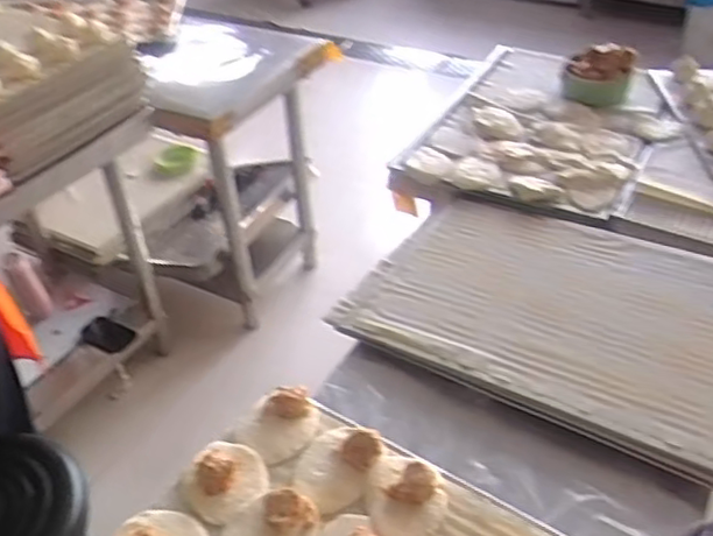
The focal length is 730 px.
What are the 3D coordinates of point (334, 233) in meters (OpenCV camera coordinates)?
(-0.073, -0.116, 2.472)

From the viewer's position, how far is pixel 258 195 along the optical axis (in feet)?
8.04

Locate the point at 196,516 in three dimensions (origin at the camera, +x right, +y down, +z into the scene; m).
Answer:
(-0.173, 0.269, 0.790)

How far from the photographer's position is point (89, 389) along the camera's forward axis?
202.0 centimetres

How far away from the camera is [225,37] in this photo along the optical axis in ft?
6.97

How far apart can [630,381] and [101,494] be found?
4.513 ft

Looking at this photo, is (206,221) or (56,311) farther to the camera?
(206,221)

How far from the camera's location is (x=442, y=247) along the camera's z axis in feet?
3.92

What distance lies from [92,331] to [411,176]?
1.23m

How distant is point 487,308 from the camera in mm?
1062

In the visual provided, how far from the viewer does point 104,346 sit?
2017 millimetres

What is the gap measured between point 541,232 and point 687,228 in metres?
0.22

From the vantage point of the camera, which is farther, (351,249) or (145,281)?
(351,249)

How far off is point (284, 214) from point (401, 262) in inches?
46.36

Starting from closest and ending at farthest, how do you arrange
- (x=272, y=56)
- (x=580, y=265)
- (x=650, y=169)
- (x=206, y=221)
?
(x=580, y=265)
(x=650, y=169)
(x=272, y=56)
(x=206, y=221)

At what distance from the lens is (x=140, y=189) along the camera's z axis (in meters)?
2.35

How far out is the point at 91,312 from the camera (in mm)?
2150

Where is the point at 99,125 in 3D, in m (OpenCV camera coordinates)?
(-0.551, -0.306, 1.569)

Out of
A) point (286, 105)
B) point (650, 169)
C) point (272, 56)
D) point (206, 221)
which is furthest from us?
point (206, 221)

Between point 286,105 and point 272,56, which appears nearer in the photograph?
point 272,56

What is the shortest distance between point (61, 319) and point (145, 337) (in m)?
0.29

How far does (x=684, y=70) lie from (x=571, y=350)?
2.616 ft

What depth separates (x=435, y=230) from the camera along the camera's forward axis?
123.3 cm
